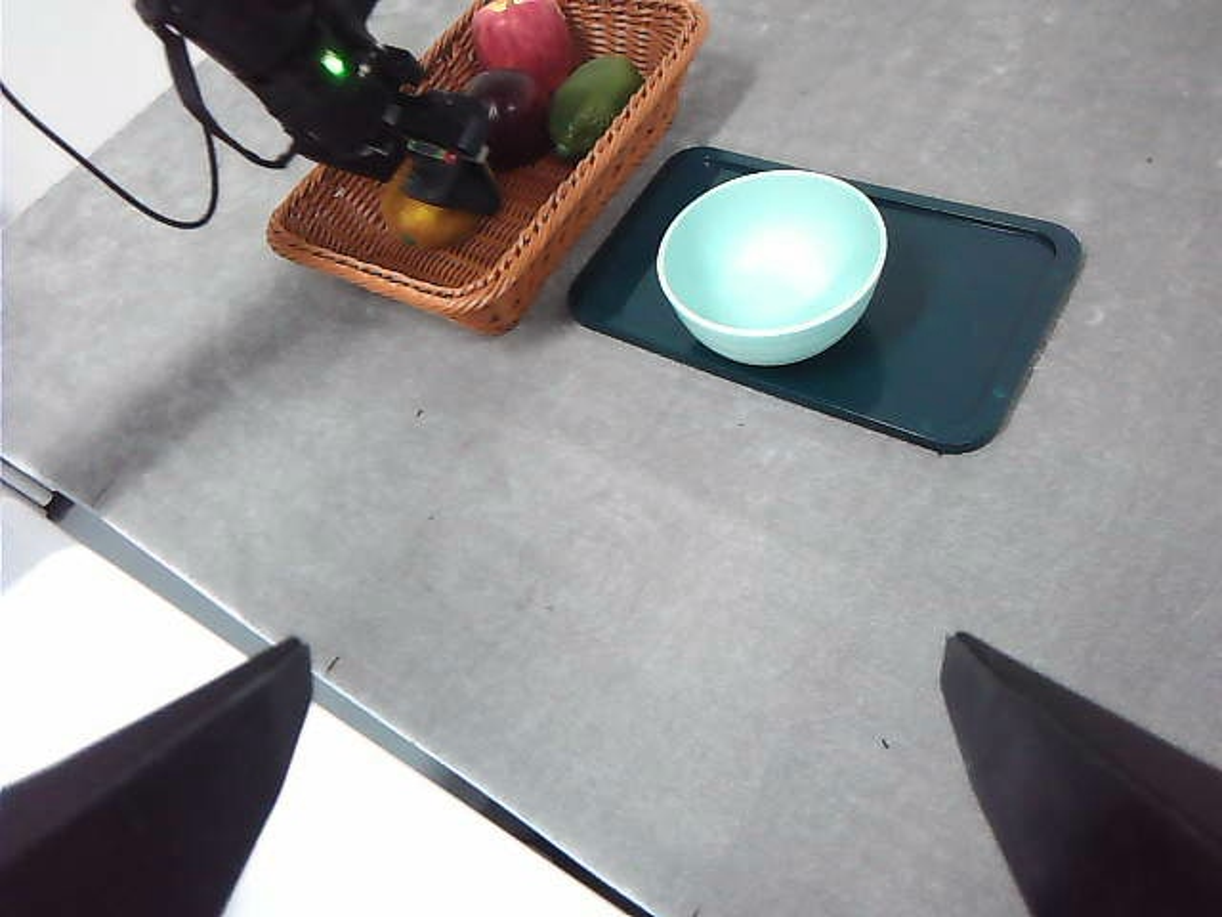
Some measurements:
How far is the mint-green bowl @ [772, 262] to the dark plate @ [955, 362]? Measure in cm. Round it. Tell me briefly.
Answer:
Around 12 cm, point to point.
Please work out how wide the mint-green bowl is. Measure in cm. Round it. Tell me briefly.
Answer:
It measures about 12 cm.
Tell me which of the red fruit and the dark plate is more distant from the lens. Tell me briefly.
Answer:
That's the red fruit.
From where this photo was taken, how far away is the mint-green bowl? Measure in cm. Round it. Tell me briefly.
Answer:
About 51 cm from the camera.
